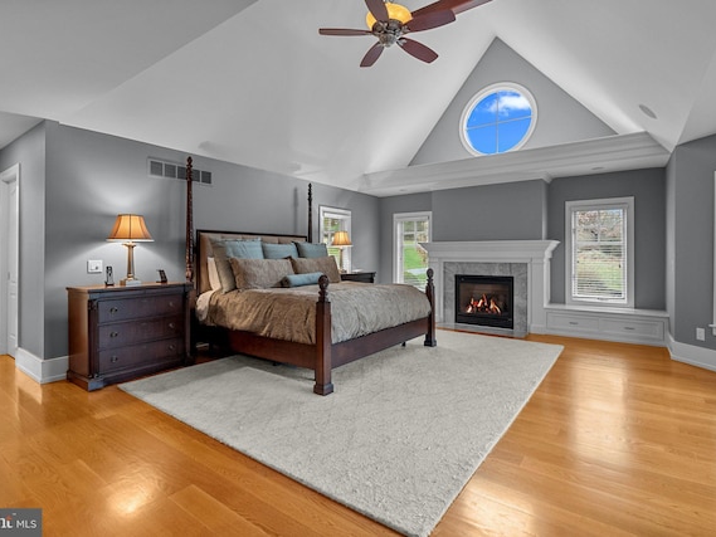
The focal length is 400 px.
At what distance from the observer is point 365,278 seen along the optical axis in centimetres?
678

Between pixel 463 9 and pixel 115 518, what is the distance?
3.87 m

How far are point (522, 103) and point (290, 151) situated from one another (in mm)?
3783

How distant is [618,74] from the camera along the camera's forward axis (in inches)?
156

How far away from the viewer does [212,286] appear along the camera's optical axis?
478cm

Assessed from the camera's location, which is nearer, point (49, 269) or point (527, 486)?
point (527, 486)

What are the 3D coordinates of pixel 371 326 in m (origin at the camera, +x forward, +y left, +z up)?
(3.90, -0.14, -0.57)

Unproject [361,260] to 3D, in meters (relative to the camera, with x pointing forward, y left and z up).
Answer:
(7.80, -0.08, 0.15)

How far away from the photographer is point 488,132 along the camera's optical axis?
21.7ft

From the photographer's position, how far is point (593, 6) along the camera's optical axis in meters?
3.28

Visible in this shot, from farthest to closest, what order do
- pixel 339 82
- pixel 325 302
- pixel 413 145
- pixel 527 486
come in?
pixel 413 145 > pixel 339 82 > pixel 325 302 > pixel 527 486

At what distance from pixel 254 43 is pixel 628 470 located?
4.43 m

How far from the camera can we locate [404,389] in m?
3.45

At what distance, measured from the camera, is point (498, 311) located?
21.1 ft

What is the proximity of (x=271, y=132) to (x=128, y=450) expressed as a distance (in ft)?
12.9

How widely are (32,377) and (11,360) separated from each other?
948 mm

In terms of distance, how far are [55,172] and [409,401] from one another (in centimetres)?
391

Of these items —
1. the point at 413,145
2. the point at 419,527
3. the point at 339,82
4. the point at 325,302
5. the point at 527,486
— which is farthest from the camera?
the point at 413,145

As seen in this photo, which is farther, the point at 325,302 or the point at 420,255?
the point at 420,255

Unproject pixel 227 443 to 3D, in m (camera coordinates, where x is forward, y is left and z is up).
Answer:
(2.46, 0.81, -1.09)

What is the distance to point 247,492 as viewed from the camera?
1.98 metres

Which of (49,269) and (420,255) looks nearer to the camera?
(49,269)

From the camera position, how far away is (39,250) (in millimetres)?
3806
